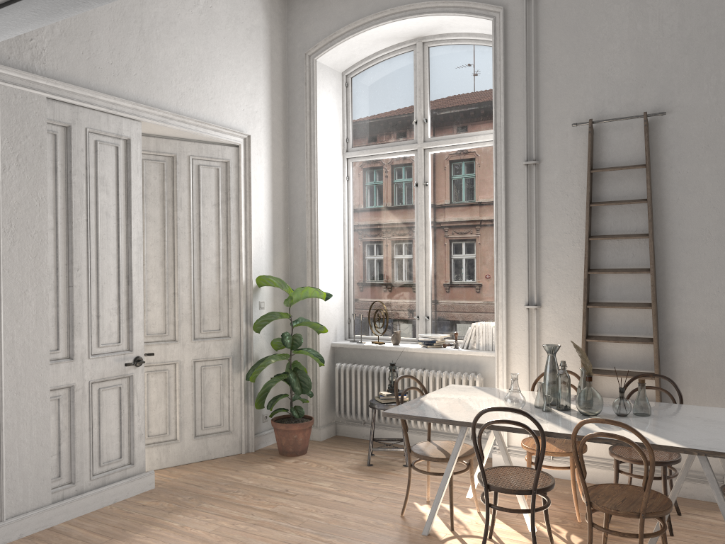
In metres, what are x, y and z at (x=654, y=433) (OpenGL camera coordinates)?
(1.54, -0.82, -3.30)

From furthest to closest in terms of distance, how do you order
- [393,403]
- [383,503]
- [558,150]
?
[393,403], [558,150], [383,503]

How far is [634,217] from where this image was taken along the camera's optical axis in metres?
4.69

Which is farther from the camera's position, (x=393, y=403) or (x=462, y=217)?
(x=462, y=217)

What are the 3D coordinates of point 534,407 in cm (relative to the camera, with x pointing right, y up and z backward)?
(108, -82, -396)

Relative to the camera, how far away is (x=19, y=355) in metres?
3.96

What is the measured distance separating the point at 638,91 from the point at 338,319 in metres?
3.43

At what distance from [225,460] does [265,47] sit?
3.88m

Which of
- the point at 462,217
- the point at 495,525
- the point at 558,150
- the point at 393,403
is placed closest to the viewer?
the point at 495,525

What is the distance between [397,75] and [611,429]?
4.16m

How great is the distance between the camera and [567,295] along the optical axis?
4.94m

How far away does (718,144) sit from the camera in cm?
441

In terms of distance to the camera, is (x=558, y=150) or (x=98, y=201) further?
(x=558, y=150)

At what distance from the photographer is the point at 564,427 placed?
136 inches

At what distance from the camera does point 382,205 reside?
636 cm

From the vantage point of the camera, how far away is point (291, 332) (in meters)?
6.34

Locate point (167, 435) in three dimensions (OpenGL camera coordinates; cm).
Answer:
(-167, -135, -536)

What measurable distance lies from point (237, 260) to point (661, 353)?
11.8 feet

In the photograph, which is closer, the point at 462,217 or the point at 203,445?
the point at 203,445

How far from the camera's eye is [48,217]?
13.7 ft

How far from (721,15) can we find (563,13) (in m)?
1.11

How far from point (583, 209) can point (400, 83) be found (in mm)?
2375

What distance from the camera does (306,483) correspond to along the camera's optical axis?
16.1 ft
